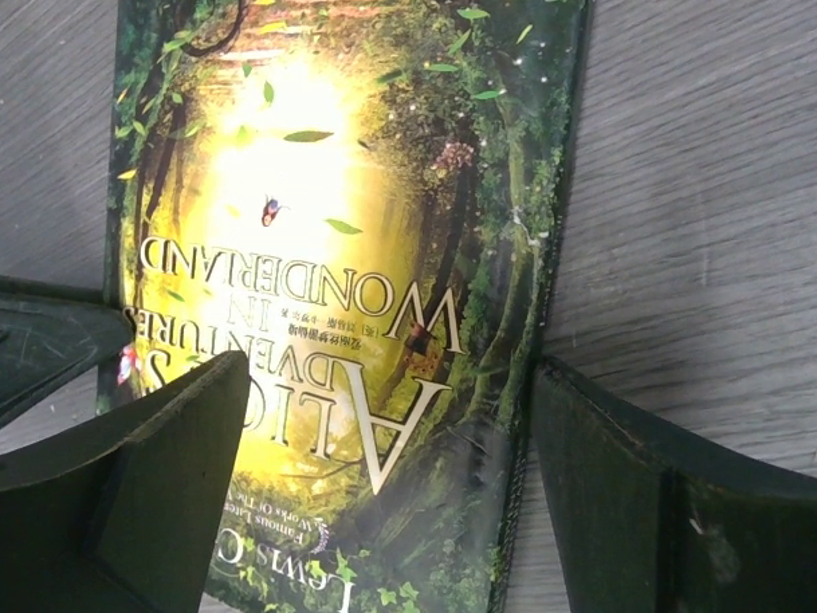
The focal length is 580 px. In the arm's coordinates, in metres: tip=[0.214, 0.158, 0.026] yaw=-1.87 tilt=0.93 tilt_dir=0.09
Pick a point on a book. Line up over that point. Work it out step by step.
Book: at (342, 116)
Spot straight below the gripper: (398, 364)
Gap right in the image ≈ -0.016 m
Gap up in the image ≈ 0.067 m
Image right, in the arm's axes = (cos(yaw), sin(yaw)) = (cos(-1.87), sin(-1.87)) = (-0.295, -0.956)
Image up, in the arm's axes = (-sin(yaw), cos(yaw)) = (0.956, -0.295)
Move = gap right * image right + gap up * image up = -0.016 * (-0.295, -0.956) + 0.067 * (0.956, -0.295) = (0.069, -0.004) m
Goal = tip + move = (0.214, 0.158) + (0.069, -0.004) = (0.283, 0.154) m
Length of the move = sqrt(0.069^2 + (-0.004)^2) = 0.069 m
Lined up to begin with (within 0.02 m)? 0.069 >= 0.02, so no
